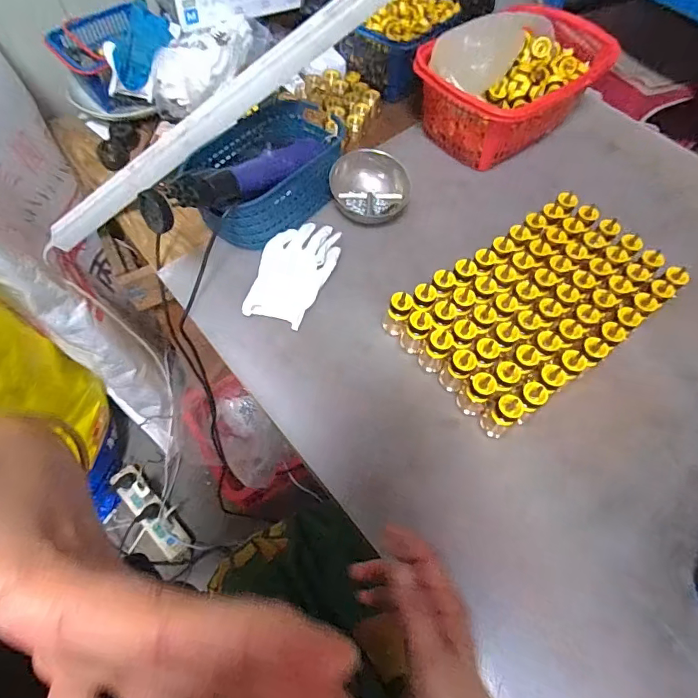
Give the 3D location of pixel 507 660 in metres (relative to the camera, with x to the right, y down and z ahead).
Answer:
(0.143, 0.282, 0.428)

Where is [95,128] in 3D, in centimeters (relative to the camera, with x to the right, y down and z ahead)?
(-42.4, -36.9, 74.5)

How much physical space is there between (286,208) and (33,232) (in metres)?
0.480

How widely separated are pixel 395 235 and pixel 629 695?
546 millimetres

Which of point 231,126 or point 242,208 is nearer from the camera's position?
point 242,208

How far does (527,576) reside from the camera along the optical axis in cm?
45.5

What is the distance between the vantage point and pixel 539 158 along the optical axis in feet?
2.401

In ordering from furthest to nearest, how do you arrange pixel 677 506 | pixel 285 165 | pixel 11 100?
pixel 11 100 → pixel 285 165 → pixel 677 506

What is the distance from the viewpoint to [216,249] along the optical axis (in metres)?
0.591

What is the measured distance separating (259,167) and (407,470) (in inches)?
15.30

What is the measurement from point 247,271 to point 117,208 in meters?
0.282

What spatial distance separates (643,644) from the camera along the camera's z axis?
0.431 metres

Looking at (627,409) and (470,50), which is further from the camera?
(470,50)

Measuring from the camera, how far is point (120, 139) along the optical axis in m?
0.752

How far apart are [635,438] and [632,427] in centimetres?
1.2

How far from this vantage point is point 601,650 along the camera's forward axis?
0.432m

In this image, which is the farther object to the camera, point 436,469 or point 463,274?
point 463,274

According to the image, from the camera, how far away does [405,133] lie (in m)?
0.745

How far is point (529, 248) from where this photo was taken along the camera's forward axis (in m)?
0.598

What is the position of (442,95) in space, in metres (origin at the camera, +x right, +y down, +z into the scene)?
(0.130, -0.354, 0.642)

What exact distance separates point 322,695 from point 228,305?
47.5cm

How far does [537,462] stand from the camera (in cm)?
50.1

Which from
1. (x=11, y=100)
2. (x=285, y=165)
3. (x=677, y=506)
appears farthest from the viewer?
(x=11, y=100)
